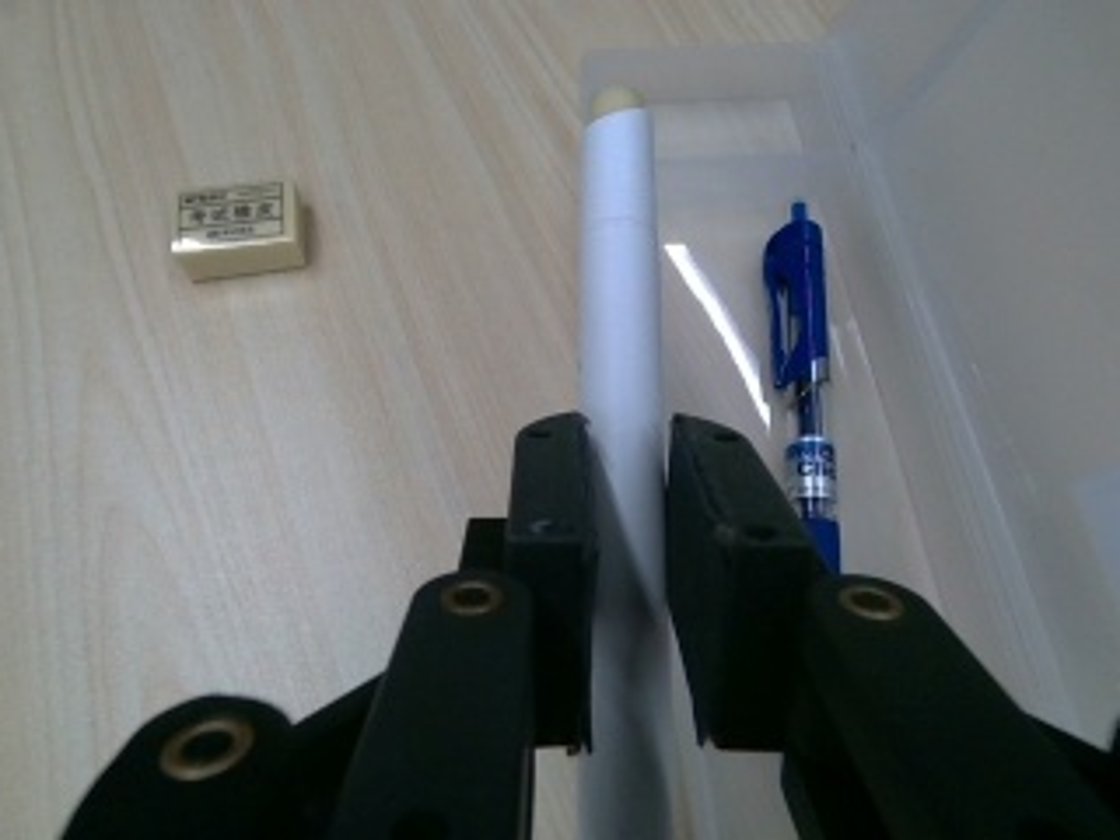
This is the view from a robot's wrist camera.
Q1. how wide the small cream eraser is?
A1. 2.3 cm.

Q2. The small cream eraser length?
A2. 3.3 cm.

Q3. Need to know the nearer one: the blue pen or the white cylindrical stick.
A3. The white cylindrical stick.

